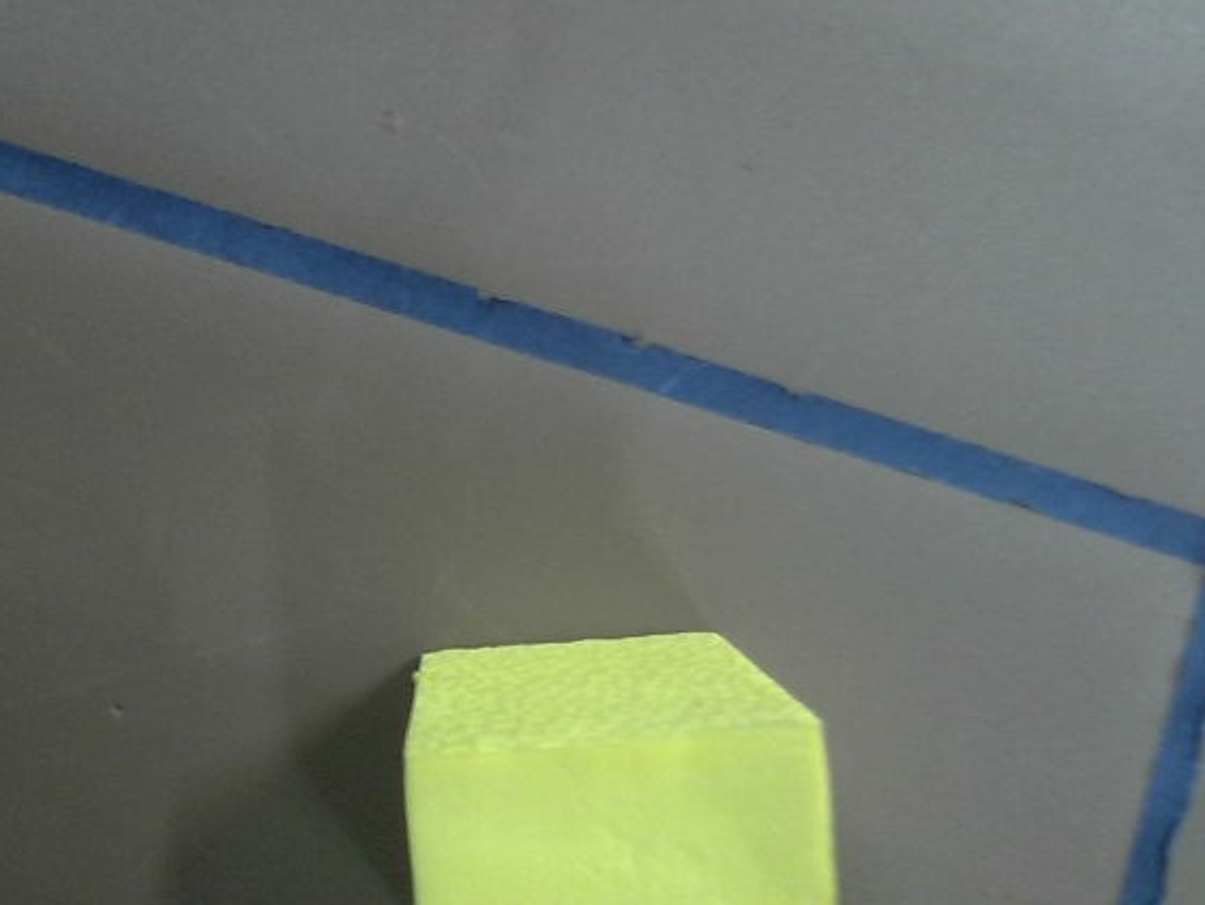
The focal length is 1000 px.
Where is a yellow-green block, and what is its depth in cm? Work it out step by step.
Pixel: (635, 770)
Edges: (406, 768), (826, 768)
Apparent size = 826 - 406 = 420 px
Physical size ≈ 5.9 cm
Depth = focal length * physical size / apparent size = 1000 * 5.9 / 420 = 14.0 cm
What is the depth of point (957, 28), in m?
0.208
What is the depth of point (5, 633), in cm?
19.5
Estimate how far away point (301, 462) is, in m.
0.199
